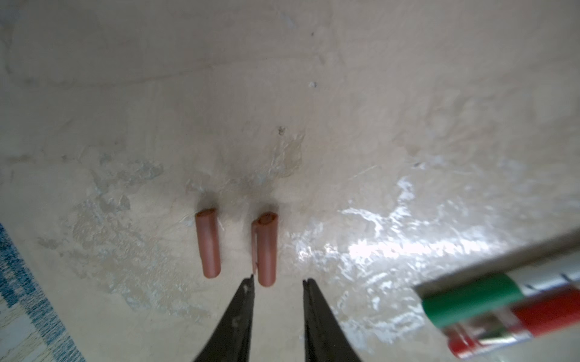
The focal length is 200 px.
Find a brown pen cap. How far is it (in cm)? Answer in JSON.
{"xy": [206, 217], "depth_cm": 11.2}
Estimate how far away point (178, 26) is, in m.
0.095
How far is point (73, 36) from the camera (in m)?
0.104
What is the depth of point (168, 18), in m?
0.094
